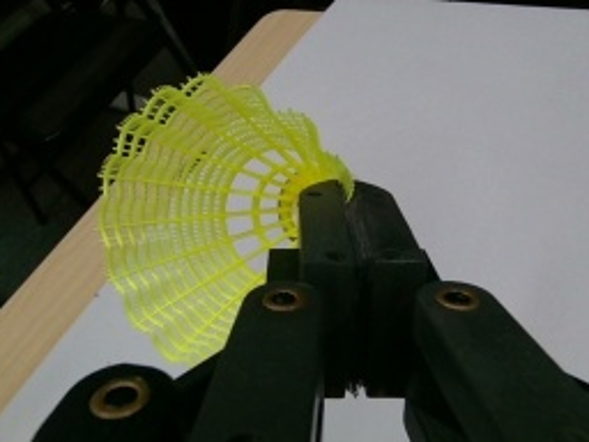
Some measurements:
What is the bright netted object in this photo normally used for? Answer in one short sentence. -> It is normally hit back and forth with rackets in a game of badminton.
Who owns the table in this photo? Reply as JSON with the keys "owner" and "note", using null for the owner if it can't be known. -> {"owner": null, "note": "The photo doesn't show who owns the table, so I can't tell."}
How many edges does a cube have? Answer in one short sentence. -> A cube has 12 edges.
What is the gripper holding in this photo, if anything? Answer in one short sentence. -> The gripper is holding a yellow shuttlecock.
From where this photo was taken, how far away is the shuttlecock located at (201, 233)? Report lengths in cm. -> Maybe 16.2 cm.
